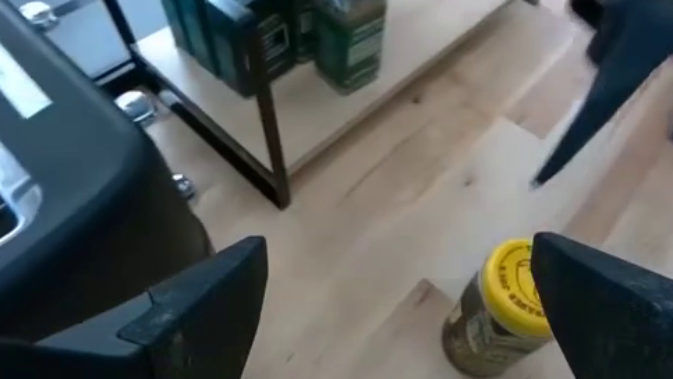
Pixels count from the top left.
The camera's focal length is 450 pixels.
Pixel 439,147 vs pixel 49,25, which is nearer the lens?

Looks like pixel 49,25.

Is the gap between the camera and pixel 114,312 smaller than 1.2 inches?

nope

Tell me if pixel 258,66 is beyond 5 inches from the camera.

yep

